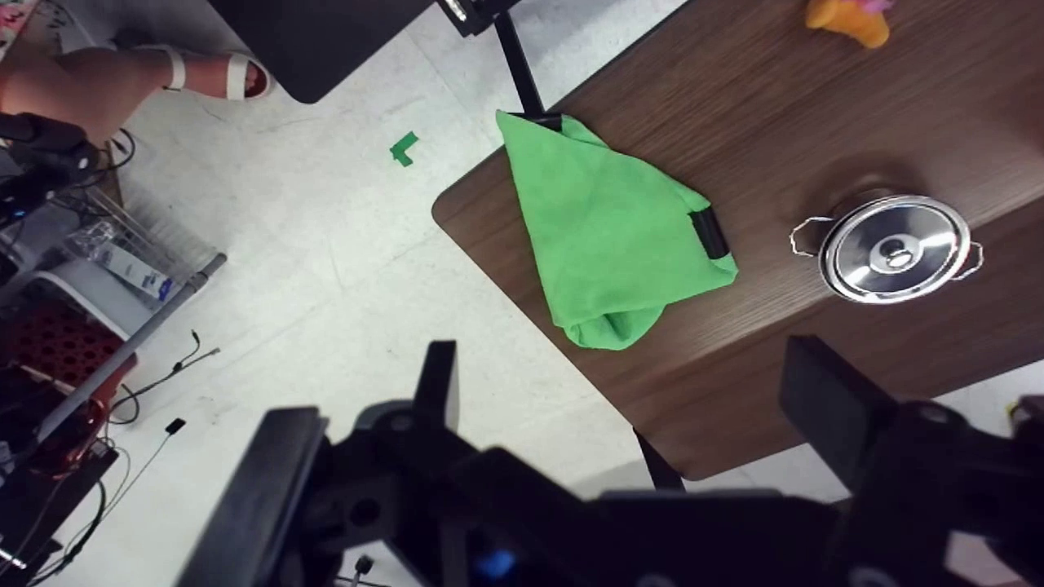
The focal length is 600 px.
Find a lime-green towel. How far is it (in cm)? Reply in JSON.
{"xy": [612, 236], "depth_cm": 53.6}
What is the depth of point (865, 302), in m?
0.493
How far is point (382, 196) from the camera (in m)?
1.419
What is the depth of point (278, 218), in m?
1.508
